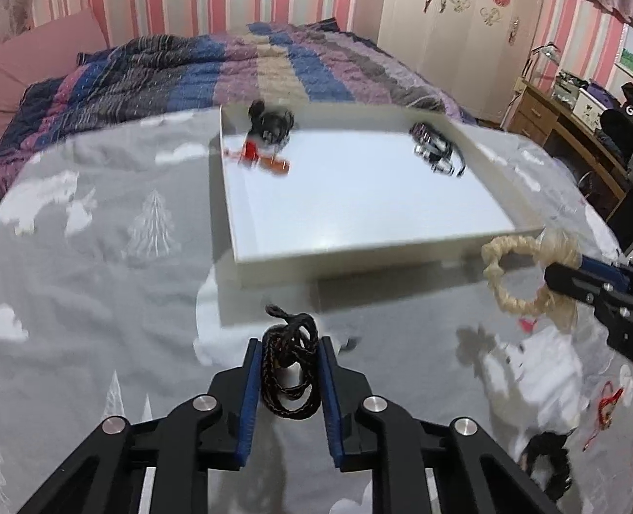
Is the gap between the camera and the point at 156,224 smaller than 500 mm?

yep

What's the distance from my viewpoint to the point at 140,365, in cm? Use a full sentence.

In camera coordinates, the point at 140,365 has a depth of 16.2 cm.

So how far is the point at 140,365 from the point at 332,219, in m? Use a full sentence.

Taking depth into account, the point at 140,365 and the point at 332,219 are 0.194 m apart.

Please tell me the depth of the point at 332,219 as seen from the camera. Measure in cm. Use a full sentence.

The camera sees the point at 332,219 at a depth of 26.5 cm.

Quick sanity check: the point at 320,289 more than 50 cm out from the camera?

nope

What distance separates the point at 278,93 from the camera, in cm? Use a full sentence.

Relative to the camera, the point at 278,93 sits at a depth of 91.8 cm.

